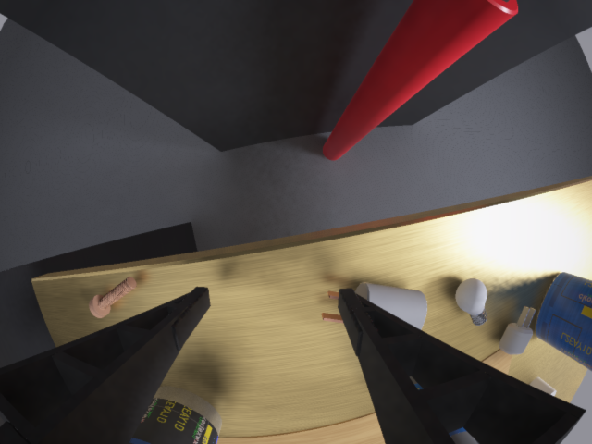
What's the distance from my viewpoint to the bulb at pixel (473, 300)?
=> About 11.1 cm.
The bulb at pixel (473, 300) to the plug at pixel (518, 334), how far?
=> About 8.2 cm.
How far would I have to move to get from the point at (67, 220) to the bolt at pixel (110, 298) in a straight line?
=> About 158.6 cm.
distance from camera to the plug at pixel (518, 334)?
=> About 11.6 cm.
From the charger at pixel (389, 301), how far is the point at (218, 97)?
=> About 55.7 cm.
depth check: the point at (67, 220) vs the charger at pixel (389, 301), which is farther
=> The point at (67, 220).
please estimate depth for the point at (308, 129)
=> About 92.7 cm.
